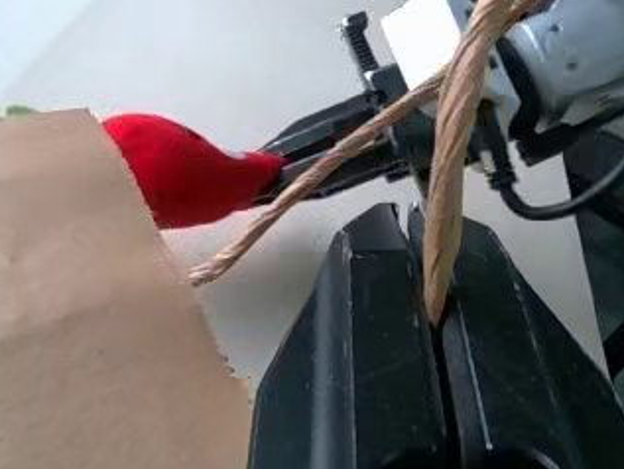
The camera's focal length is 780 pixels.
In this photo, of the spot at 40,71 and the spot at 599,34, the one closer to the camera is the spot at 599,34.
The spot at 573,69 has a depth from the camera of 12 in.
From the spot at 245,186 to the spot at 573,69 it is 5 in.
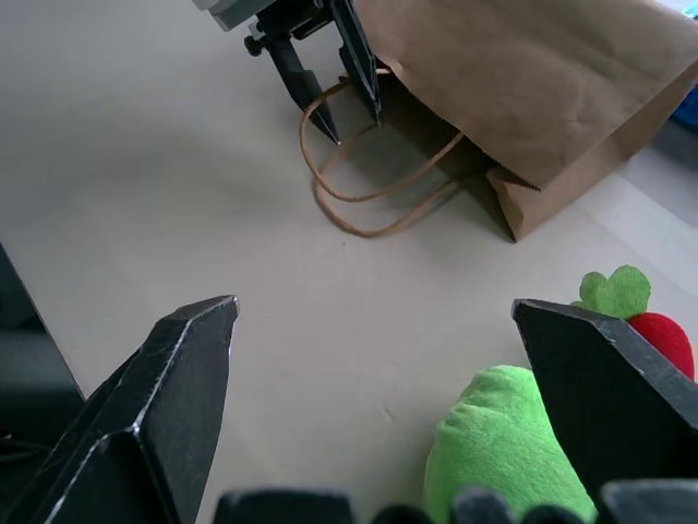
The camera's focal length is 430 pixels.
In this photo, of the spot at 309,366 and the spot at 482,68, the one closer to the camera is the spot at 309,366.
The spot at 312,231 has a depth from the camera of 11 in.
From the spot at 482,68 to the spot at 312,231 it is 6 in.
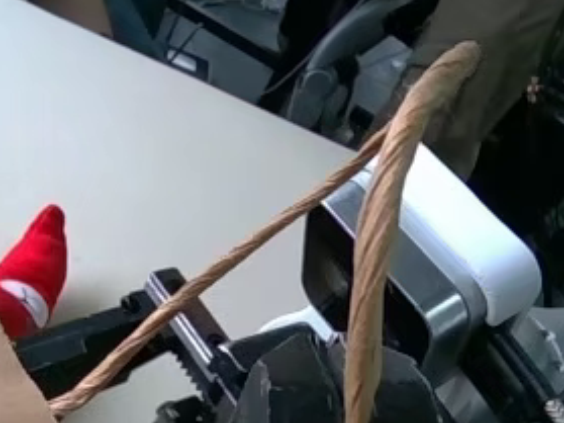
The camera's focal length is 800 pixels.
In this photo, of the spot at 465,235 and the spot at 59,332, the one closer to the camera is the spot at 465,235.
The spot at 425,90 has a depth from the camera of 3 in.
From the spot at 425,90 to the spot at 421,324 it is 3 in.
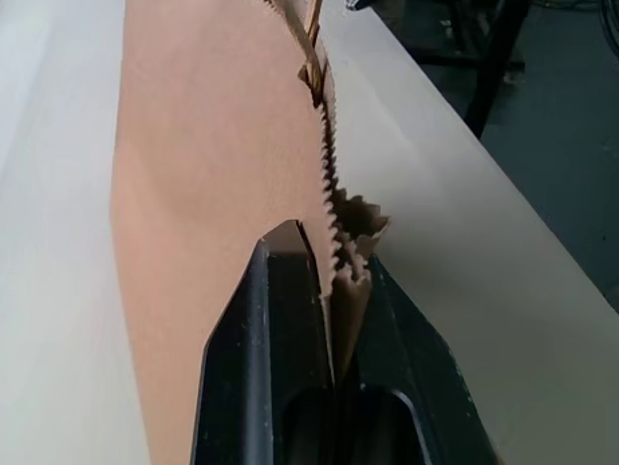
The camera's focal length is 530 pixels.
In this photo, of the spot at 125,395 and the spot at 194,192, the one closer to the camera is the spot at 194,192.
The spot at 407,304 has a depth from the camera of 3 in.
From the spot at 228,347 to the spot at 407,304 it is 1 in.
